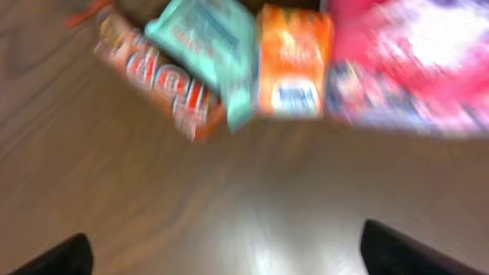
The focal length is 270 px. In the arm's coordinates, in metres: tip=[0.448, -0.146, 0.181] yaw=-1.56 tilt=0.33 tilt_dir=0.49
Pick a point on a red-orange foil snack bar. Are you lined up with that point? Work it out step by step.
Red-orange foil snack bar: pixel (160, 80)
Where the gripper would land: (248, 159)
Gap right in the picture ≈ -0.083 m
Gap up in the picture ≈ 0.078 m
Picture right, in the arm's axes = (cos(yaw), sin(yaw)) = (cos(-1.56), sin(-1.56)) = (0.011, -1.000)
Picture up, in the arm's axes = (-sin(yaw), cos(yaw)) = (1.000, 0.011)
Move = gap right * picture right + gap up * picture up = -0.083 * (0.011, -1.000) + 0.078 * (1.000, 0.011) = (0.077, 0.084) m
Target = tip + move = (0.448, -0.146) + (0.077, 0.084) = (0.525, -0.062) m
Length of the move = sqrt(0.077^2 + 0.084^2) = 0.114 m
Lined up (within 0.02 m)? 0.114 >= 0.02, so no
